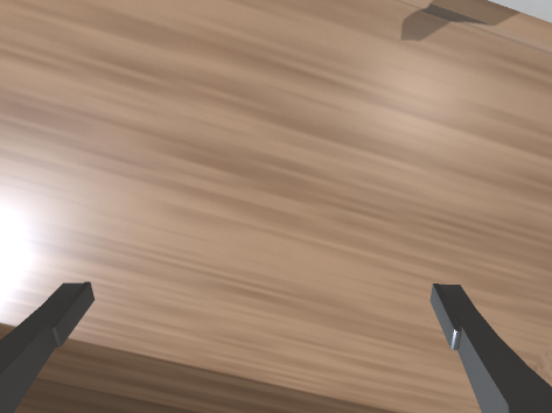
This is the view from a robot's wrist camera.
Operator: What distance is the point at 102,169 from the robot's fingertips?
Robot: 0.085 metres
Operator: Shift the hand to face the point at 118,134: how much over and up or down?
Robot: left: 0.055 metres and up: 0.021 metres
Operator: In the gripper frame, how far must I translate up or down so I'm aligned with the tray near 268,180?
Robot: up: 0.004 metres
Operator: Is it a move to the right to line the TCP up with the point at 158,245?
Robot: no
